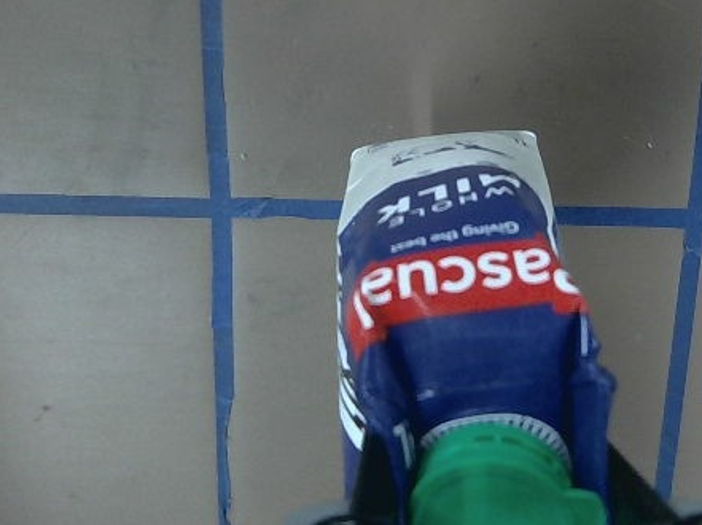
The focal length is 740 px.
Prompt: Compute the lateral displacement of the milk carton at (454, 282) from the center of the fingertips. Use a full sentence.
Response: The lateral move that lines the hand up with the milk carton at (454, 282) is 0.3in to the left.

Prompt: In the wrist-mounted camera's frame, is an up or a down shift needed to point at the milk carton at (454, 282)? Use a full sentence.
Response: In the wrist camera frame, the gripper points at the milk carton at (454, 282) by going up.

